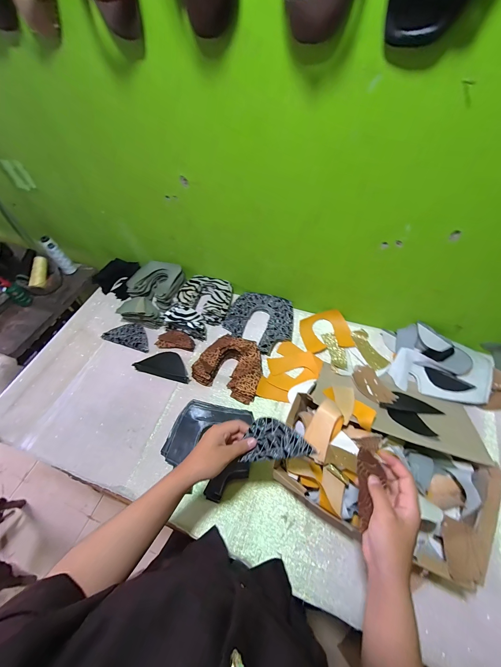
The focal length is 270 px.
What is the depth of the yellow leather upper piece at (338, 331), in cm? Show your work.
Endpoints: (301, 339), (348, 326)
True size: about 13.4 cm
Size in the image = sqrt((348 - 301)^2 + (339 - 326)^2) = 49 px
Depth = focal length * true size / size in the image = 270 * 13.4 / 49 = 73.8 cm
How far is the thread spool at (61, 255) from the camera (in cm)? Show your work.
Endpoints: (40, 238), (74, 273)
True size: about 16.8 cm
Size in the image = sqrt((74 - 40)^2 + (273 - 238)^2) = 49 px
Depth = focal length * true size / size in the image = 270 * 16.8 / 49 = 92.6 cm
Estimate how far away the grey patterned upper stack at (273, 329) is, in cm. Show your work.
Endpoints: (221, 324), (293, 324)
True size: about 20.4 cm
Size in the image = 293 - 221 = 72 px
Depth = focal length * true size / size in the image = 270 * 20.4 / 72 = 76.5 cm
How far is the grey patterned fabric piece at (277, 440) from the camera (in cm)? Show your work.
Endpoints: (242, 456), (314, 451)
True size: about 11.2 cm
Size in the image = sqrt((314 - 242)^2 + (456 - 451)^2) = 72 px
Depth = focal length * true size / size in the image = 270 * 11.2 / 72 = 42.0 cm
